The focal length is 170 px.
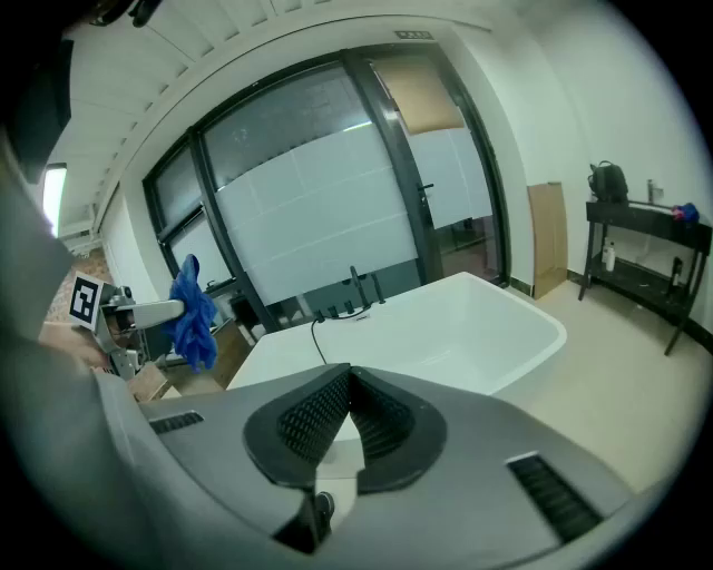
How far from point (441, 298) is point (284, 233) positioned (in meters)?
1.028

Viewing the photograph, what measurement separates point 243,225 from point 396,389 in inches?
53.62

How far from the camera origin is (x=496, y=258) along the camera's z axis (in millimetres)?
1060

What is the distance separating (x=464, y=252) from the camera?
3.588 ft

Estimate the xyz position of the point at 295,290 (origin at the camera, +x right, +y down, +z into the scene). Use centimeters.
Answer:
(-44.9, 3.2, 118.8)

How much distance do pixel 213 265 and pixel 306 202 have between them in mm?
952

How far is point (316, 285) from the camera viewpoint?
1165mm

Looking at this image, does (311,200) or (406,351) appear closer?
(406,351)

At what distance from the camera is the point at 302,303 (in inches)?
48.55

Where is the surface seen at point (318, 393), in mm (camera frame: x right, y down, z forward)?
(-19, 52, 72)

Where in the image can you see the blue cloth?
(195, 313)

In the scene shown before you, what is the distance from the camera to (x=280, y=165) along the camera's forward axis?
0.890 metres

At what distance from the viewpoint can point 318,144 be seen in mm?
844

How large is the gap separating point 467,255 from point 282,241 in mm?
1324

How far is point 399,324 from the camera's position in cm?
80.9

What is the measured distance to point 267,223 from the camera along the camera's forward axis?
102.8 centimetres

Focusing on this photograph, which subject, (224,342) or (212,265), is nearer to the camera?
(224,342)

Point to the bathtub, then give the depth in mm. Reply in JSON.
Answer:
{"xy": [490, 322], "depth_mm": 559}

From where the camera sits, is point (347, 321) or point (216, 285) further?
point (216, 285)
